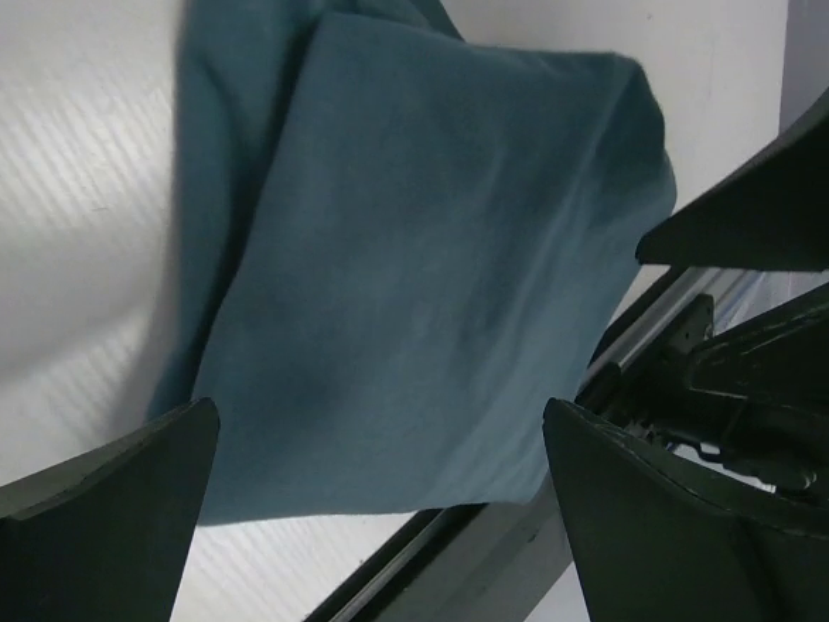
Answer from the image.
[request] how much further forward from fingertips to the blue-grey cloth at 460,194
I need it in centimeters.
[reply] I'd say 11.2 cm.
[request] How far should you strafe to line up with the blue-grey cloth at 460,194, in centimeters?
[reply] About 3.6 cm to the right.
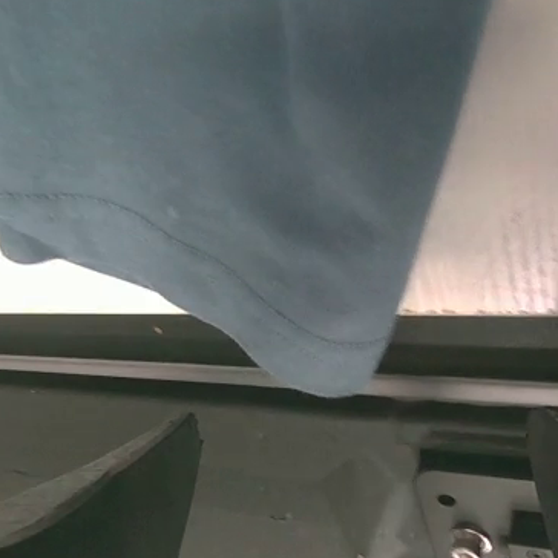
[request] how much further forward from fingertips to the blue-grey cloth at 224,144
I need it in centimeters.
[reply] I'd say 4.1 cm.
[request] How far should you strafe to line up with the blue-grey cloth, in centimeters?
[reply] About 3.2 cm to the left.
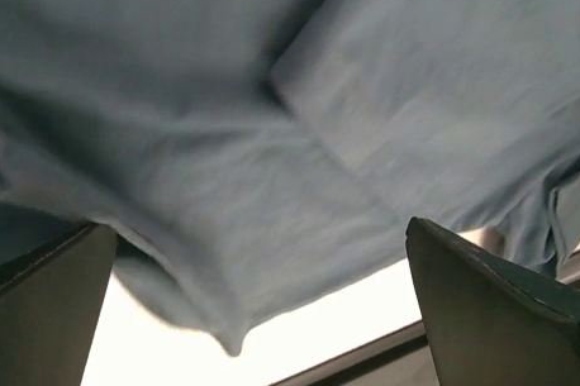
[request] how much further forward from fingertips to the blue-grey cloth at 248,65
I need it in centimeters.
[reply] I'd say 6.5 cm.
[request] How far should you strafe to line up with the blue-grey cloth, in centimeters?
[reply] About 0.4 cm to the left.
